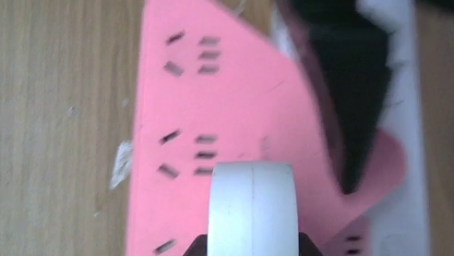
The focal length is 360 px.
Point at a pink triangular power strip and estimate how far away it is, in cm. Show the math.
Position in the image: (211, 119)
Opposite edges: (133, 151), (406, 169)
Size in the image = sqrt((406 - 133)^2 + (169 - 151)^2) = 274 px
Actual size ≈ 11.3 cm
Distance from the camera = focal length * actual size / size in the image = 360 * 11.3 / 274 = 14.8 cm
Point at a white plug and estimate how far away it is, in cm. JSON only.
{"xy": [253, 212], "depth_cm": 6.8}
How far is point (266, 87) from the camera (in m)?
0.15
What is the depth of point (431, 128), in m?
0.23
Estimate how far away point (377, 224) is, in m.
0.18
